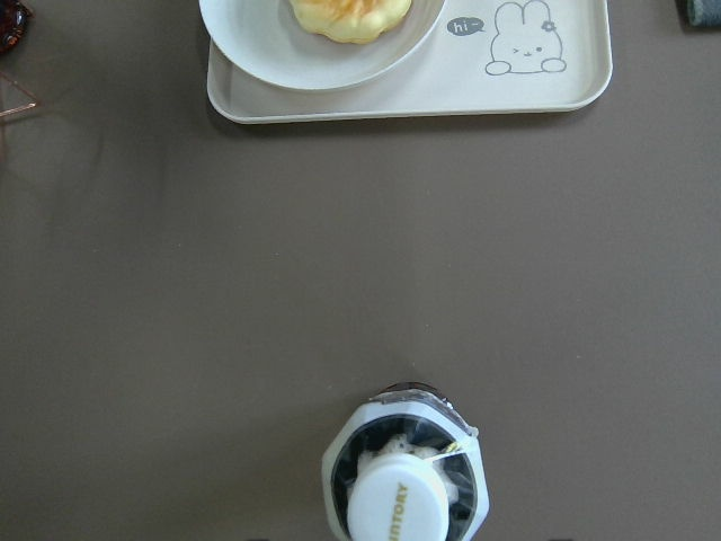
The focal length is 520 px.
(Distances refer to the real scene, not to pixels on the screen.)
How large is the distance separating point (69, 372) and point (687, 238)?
45.8 centimetres

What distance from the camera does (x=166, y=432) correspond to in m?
0.375

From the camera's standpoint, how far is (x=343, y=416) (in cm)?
36.3

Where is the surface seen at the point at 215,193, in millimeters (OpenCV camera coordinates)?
(-114, -59, 406)

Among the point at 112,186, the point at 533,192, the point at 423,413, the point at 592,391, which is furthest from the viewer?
the point at 112,186

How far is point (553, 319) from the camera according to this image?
360 mm

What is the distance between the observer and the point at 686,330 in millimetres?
349

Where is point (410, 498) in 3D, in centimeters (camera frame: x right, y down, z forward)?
(1.4, 6.7, 15.2)

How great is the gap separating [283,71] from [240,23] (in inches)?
2.32

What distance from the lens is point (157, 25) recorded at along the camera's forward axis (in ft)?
1.451

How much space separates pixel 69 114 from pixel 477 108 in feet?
1.096

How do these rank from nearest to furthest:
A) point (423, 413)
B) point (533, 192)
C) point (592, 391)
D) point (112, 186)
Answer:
point (423, 413) → point (592, 391) → point (533, 192) → point (112, 186)

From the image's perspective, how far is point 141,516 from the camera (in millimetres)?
365

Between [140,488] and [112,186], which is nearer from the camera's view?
[140,488]

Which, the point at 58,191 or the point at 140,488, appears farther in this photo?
the point at 58,191

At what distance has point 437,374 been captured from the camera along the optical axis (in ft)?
1.187

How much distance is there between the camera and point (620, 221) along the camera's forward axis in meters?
0.368

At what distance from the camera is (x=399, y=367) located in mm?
365

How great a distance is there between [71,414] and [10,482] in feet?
0.215

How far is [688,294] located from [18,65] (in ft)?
1.850

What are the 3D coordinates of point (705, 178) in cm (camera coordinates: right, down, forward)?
(24.3, -6.4, 36.7)

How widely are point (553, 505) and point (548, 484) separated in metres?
0.013

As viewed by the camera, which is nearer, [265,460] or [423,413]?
[423,413]
